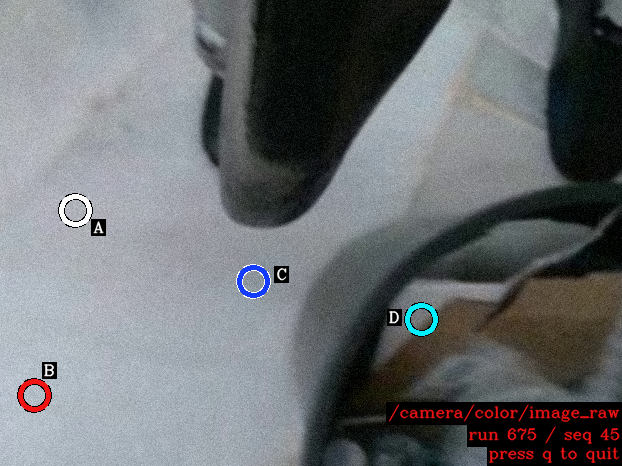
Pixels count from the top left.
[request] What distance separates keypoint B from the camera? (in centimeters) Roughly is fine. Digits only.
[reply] 62
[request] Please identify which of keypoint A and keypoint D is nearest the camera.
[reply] keypoint D
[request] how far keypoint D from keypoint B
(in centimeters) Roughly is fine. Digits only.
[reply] 32
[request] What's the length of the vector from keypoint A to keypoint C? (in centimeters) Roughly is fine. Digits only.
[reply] 15
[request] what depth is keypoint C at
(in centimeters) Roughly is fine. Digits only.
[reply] 64
